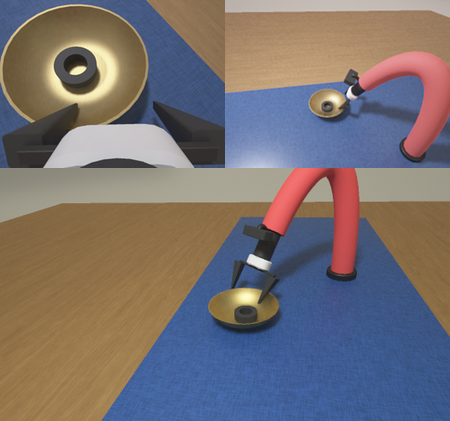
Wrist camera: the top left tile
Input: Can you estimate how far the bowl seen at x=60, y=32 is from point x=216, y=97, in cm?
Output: 26.1 cm
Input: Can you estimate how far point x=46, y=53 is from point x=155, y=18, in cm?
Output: 20.6 cm
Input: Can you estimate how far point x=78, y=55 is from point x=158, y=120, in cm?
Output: 14.5 cm
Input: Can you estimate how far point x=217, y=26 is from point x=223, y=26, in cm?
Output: 6.8 cm
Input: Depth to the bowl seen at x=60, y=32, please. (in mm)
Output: 197 mm
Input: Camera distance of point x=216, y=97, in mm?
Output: 199 mm
